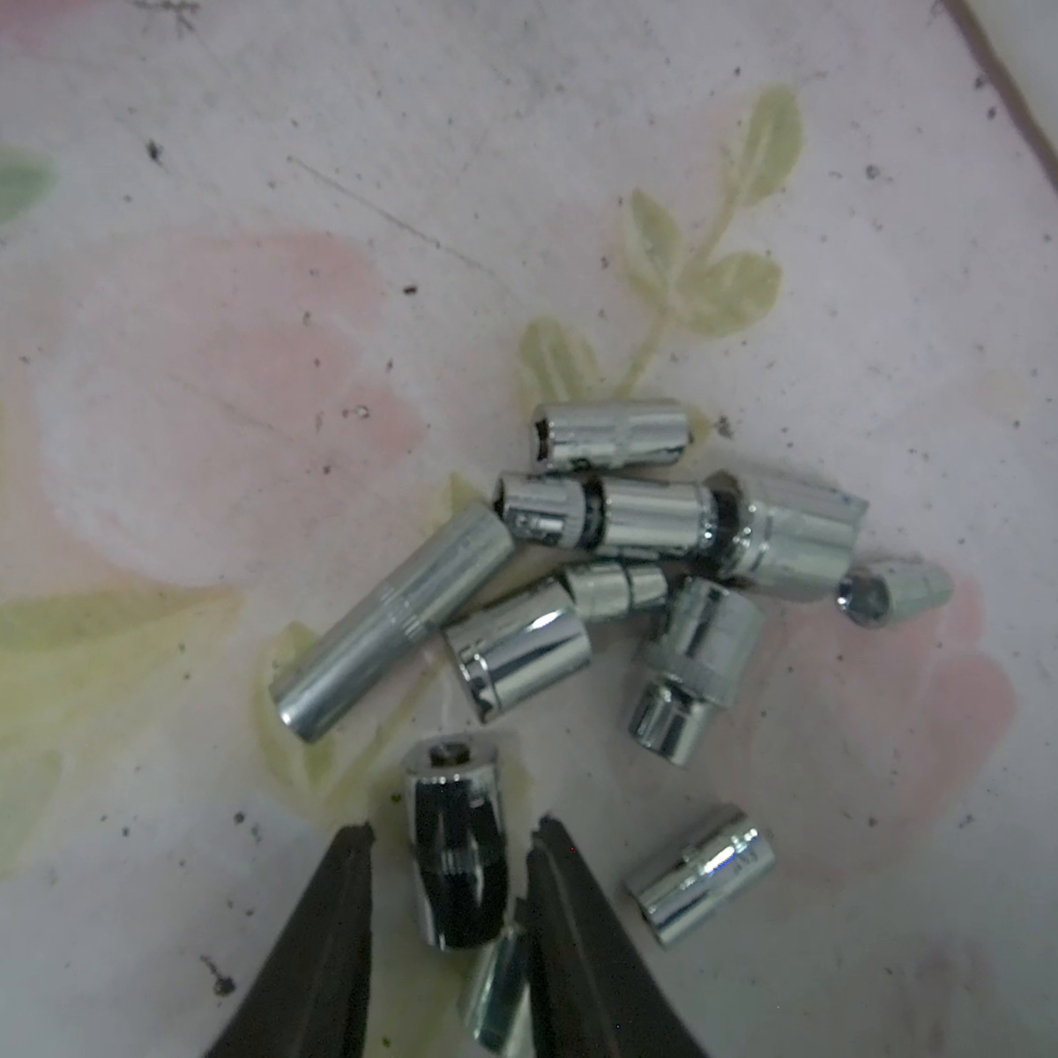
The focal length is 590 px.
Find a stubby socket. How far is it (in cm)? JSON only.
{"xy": [701, 648], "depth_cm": 10.3}
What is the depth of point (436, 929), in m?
0.100
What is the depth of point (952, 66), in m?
0.131
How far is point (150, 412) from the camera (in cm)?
10.1
